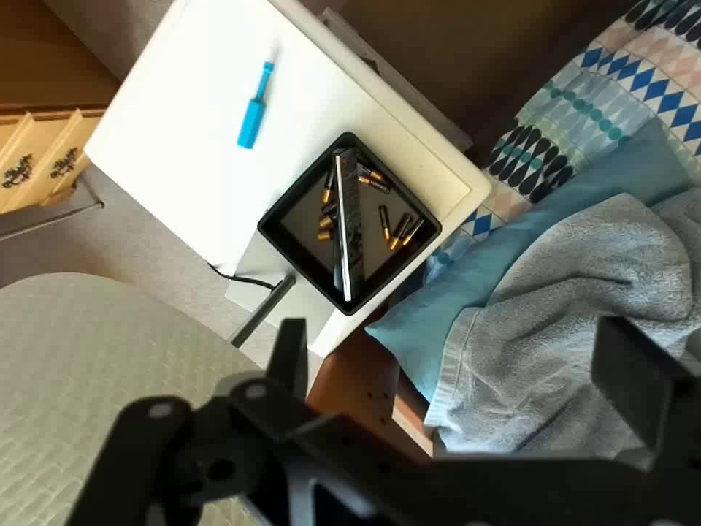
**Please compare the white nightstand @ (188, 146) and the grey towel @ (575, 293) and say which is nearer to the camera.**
The grey towel.

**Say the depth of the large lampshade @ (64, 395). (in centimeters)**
26.8 centimeters.

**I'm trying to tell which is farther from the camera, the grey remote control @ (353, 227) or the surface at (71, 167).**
The surface at (71, 167).

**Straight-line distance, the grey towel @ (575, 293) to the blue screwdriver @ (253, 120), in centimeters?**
45.2 centimeters.

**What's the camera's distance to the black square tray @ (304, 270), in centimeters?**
69.4 centimeters.

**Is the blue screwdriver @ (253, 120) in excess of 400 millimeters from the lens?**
Yes.

